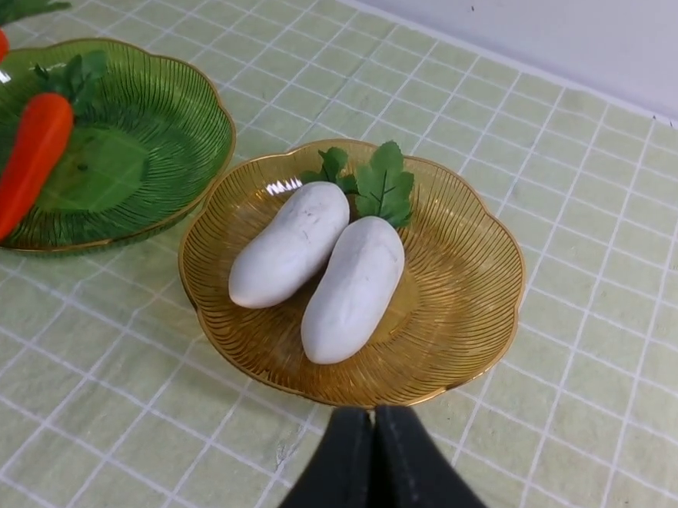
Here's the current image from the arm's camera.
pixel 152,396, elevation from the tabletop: 0.0 inches.
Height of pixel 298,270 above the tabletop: 1.7 inches.
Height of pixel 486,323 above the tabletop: 0.8 inches.
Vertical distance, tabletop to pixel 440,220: 0.8 inches.
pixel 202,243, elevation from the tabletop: 1.0 inches.
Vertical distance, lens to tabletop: 16.7 inches.
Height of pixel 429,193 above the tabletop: 1.2 inches.
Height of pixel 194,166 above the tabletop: 0.7 inches.
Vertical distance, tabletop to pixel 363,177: 1.8 inches.
